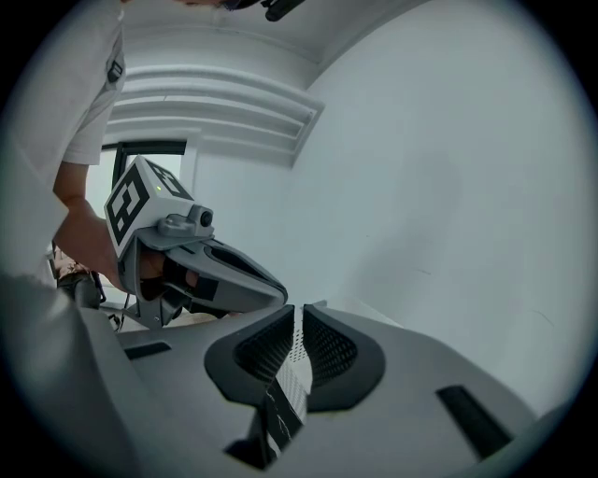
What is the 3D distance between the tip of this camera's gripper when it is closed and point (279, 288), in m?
0.022

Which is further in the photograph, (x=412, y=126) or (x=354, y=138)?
(x=354, y=138)

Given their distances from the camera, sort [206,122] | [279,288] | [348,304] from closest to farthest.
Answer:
[279,288] → [348,304] → [206,122]

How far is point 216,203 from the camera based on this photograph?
1160 mm

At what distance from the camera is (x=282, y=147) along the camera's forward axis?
1.283m

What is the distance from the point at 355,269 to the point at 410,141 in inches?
24.76

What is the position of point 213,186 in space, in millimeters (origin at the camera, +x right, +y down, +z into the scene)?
(-773, -469, 1112)

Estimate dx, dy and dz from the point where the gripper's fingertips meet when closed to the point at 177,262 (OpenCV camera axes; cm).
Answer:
(-8.6, -3.4, -1.9)

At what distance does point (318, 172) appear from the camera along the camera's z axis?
38.24 inches

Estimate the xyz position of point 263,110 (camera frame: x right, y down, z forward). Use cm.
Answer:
(-32.0, -114.8, 99.1)

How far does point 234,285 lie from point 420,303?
1.966 feet

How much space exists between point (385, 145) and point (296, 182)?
85.4cm

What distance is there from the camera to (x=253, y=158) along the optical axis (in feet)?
3.936

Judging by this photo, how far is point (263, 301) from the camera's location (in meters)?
0.108

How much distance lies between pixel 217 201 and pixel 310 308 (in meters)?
1.359

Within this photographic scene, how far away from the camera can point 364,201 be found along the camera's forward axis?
63.6cm

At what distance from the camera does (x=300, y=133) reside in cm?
122.5

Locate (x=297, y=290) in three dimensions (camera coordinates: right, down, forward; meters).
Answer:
(-0.018, 0.452, 1.176)

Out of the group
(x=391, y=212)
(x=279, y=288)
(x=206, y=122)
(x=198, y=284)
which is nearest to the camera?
(x=198, y=284)

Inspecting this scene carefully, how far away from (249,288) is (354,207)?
701 mm

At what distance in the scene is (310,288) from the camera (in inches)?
39.84

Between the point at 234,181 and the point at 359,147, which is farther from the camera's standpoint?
the point at 234,181

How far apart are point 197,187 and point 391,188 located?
1418 millimetres

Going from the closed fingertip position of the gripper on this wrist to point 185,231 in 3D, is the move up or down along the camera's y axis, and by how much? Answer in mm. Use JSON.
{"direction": "up", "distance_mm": 60}

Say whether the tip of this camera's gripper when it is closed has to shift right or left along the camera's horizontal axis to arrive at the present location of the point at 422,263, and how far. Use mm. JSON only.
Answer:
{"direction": "right", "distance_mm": 443}

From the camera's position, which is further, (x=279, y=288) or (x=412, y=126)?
(x=412, y=126)

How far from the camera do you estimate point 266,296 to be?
10.9cm
